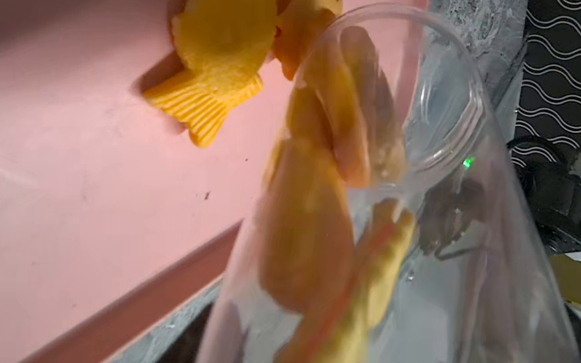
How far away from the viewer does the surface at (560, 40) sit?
60.5 cm
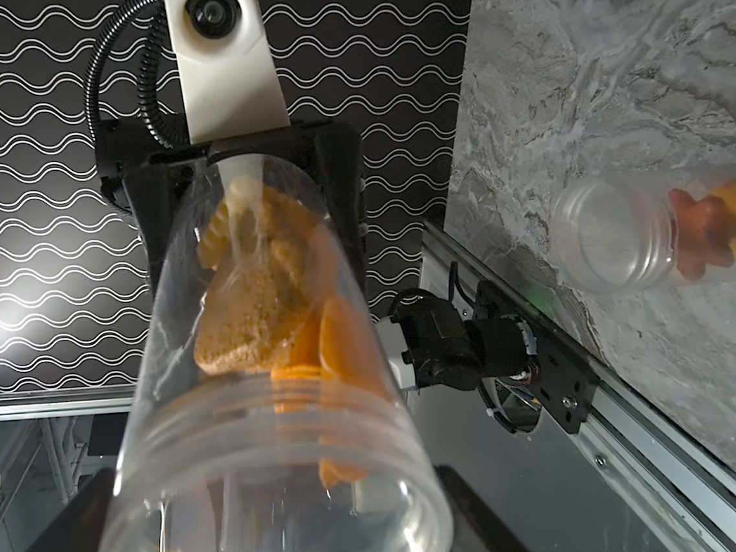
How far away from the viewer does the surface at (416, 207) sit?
80.1 cm
